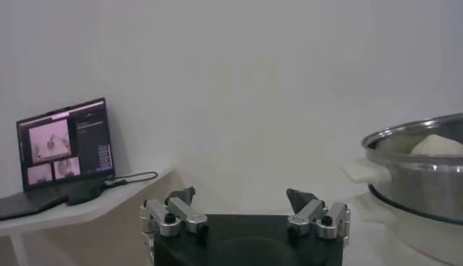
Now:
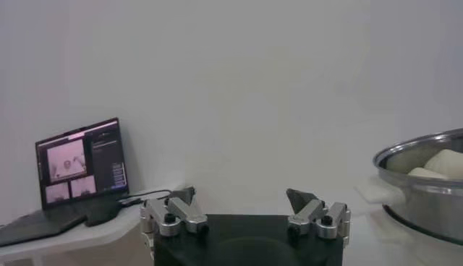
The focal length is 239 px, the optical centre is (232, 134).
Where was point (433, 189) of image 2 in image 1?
[419, 167]
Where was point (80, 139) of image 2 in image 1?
[65, 119]
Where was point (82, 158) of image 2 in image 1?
[66, 139]
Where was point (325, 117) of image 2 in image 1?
[316, 103]
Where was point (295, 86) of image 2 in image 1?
[287, 71]
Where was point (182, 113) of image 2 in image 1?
[171, 95]
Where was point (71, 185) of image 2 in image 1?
[55, 166]
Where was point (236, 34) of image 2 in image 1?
[229, 15]
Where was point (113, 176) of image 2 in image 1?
[98, 158]
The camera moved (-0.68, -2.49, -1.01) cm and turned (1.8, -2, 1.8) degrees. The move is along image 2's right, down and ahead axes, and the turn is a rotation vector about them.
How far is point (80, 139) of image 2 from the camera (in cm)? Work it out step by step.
Same point in image 1: (65, 119)
Lens distortion: small
With the camera's turn undone = (65, 119) rotated by (-1.8, 2, -1.8) degrees = (77, 132)
Disparity in y = 132 − 139 = -7 px, too small to triangulate
Estimated depth ≈ 83.9 cm
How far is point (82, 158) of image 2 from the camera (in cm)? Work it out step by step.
Same point in image 1: (66, 139)
Lens distortion: small
With the camera's turn undone = (66, 139) rotated by (-1.8, 2, -1.8) degrees = (78, 151)
Disparity in y = 151 − 158 = -7 px, too small to triangulate
Estimated depth ≈ 83.3 cm
